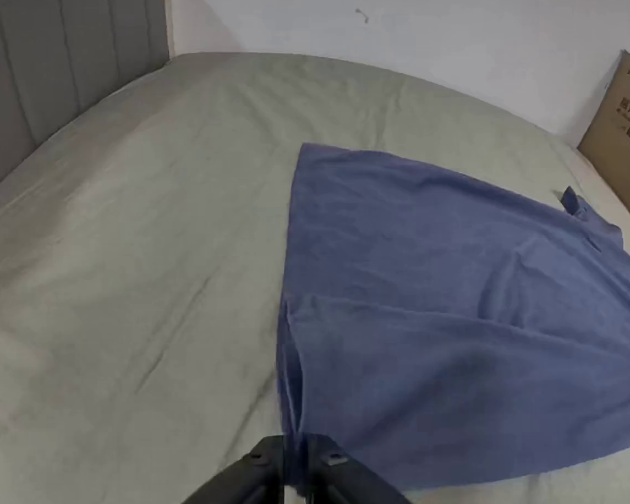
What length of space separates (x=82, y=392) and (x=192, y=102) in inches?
19.82

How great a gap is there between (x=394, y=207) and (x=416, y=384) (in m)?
0.197

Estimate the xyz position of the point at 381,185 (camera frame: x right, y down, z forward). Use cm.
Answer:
(7.6, -7.7, 35.4)

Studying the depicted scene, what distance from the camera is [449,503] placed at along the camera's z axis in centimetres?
14.1

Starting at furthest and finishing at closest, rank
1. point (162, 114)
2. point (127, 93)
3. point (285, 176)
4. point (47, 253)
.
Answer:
point (127, 93)
point (162, 114)
point (285, 176)
point (47, 253)

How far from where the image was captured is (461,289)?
0.263 meters

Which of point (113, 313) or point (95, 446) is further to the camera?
point (113, 313)

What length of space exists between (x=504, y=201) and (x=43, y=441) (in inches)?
20.95

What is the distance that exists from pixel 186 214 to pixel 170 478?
0.230 m

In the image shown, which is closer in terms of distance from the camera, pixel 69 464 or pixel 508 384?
pixel 69 464

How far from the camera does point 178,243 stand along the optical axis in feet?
0.848

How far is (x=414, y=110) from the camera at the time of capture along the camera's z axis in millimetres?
606

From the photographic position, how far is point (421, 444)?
0.537 ft

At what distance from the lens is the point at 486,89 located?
894mm

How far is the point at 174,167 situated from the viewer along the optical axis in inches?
13.50

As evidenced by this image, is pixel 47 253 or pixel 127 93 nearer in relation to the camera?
pixel 47 253

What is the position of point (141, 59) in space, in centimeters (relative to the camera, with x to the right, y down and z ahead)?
(-43.9, -54.0, 66.4)

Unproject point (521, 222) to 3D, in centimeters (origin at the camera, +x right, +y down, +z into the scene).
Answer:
(27.0, -4.9, 35.8)

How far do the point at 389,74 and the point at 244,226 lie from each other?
80.7 centimetres

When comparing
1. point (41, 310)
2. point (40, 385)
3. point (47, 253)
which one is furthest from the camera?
point (47, 253)

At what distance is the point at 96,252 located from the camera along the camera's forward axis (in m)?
0.240

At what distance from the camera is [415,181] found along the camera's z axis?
1.204 ft

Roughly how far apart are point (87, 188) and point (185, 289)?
0.217m
